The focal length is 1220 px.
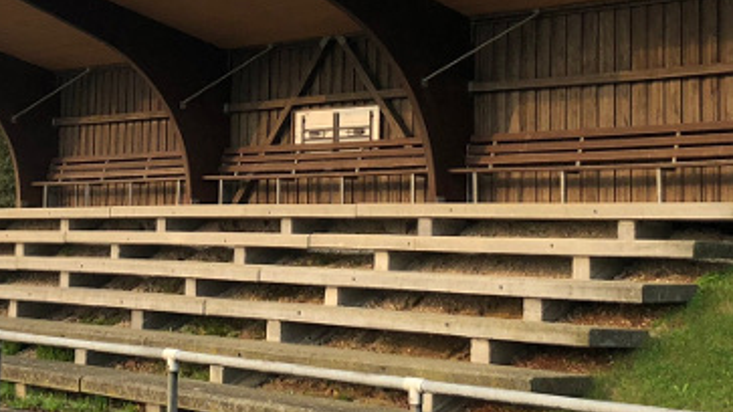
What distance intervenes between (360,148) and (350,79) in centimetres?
101

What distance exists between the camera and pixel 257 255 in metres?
13.4

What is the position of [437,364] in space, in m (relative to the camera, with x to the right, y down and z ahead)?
(0.52, 1.20, 9.51)

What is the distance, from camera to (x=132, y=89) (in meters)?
19.8

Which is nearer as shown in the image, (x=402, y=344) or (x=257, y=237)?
(x=402, y=344)

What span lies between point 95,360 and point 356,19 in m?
4.80

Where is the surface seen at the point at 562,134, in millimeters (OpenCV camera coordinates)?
(2234, -836, 14341)

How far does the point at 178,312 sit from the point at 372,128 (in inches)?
194

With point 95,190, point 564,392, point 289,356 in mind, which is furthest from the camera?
point 95,190

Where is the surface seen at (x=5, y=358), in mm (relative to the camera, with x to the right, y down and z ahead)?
(-3658, 1545, 12214)

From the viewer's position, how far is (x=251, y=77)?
1818 centimetres

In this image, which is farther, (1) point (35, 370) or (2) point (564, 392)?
(1) point (35, 370)

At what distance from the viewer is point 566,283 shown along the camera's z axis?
972 cm

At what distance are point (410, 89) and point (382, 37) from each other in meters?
0.79

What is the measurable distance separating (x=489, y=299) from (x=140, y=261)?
460 centimetres

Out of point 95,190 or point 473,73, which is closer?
point 473,73

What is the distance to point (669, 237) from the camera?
11346 millimetres

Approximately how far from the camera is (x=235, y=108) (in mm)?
18277

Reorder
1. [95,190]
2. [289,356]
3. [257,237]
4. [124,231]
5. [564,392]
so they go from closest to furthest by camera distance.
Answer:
[564,392]
[289,356]
[257,237]
[124,231]
[95,190]

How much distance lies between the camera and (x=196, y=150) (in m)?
18.0

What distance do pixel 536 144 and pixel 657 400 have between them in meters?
6.45

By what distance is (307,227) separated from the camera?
13.6 m

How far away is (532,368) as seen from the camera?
941cm
